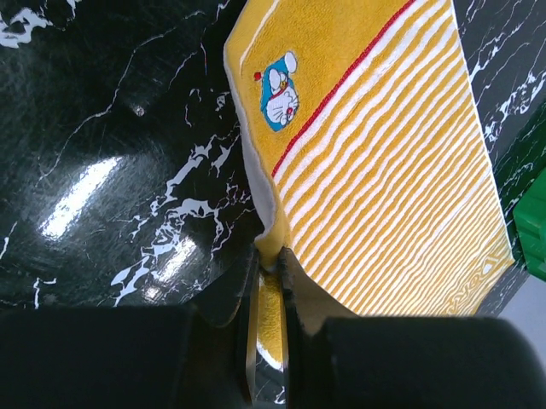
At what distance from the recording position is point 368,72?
0.262 metres

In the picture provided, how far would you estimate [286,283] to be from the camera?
9.4 centimetres

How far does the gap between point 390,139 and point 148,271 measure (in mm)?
238

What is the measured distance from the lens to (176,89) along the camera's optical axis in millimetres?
192

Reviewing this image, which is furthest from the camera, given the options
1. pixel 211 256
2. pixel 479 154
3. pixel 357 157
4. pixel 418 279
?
pixel 418 279

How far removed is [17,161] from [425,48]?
0.307m

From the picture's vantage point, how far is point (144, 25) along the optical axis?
0.170m

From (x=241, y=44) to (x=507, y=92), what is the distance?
35.6cm

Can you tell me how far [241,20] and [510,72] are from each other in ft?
1.135

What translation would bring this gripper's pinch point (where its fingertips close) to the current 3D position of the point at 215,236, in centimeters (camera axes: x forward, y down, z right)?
(10.4, 0.3, -4.3)

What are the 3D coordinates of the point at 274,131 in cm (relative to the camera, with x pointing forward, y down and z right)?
(23.6, -5.4, 0.0)

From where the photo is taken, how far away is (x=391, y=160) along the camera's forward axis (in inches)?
12.79

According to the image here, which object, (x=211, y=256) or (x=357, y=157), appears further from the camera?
(x=357, y=157)

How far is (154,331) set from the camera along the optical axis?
3.2 cm

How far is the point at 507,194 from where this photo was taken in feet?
1.715

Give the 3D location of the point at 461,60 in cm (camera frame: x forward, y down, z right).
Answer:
(31.6, -14.2, 18.0)

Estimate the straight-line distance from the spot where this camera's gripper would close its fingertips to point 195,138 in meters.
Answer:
0.101

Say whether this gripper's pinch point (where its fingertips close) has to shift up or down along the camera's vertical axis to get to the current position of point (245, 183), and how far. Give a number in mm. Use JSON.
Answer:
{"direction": "up", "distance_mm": 37}

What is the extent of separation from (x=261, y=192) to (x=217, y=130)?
7.8cm

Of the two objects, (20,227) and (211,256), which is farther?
(211,256)

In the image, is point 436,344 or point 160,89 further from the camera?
point 160,89

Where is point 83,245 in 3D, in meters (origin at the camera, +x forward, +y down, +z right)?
(0.203, 0.023, -0.117)

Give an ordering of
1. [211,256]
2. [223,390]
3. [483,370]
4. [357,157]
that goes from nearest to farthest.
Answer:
[483,370]
[223,390]
[211,256]
[357,157]

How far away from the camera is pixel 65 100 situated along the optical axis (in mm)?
166

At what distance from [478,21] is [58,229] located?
1.265ft

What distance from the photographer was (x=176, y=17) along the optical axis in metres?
0.176

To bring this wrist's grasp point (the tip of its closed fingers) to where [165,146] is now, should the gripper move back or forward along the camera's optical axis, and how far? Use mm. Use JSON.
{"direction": "forward", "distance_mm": 54}
